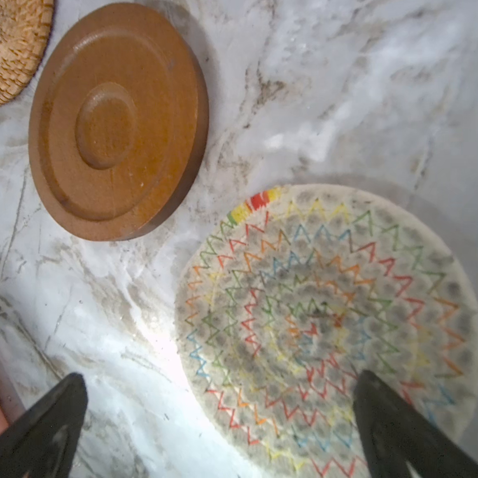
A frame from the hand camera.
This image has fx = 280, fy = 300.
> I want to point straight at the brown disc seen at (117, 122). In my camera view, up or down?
Up.
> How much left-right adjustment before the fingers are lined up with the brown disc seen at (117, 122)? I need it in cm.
Left: 5 centimetres.
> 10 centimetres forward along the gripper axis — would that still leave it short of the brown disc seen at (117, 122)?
No.
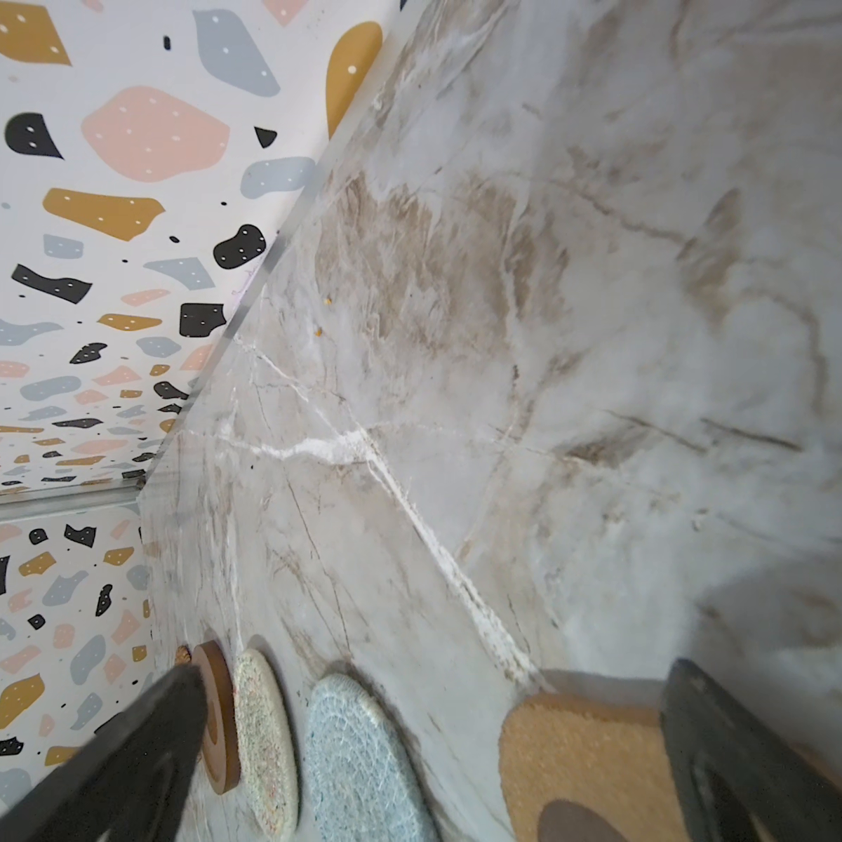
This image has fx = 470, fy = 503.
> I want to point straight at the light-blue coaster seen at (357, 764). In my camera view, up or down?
Down.
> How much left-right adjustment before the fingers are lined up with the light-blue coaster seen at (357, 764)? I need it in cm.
Left: 3 centimetres.
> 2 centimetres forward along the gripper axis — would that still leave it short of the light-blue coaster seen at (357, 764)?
Yes.
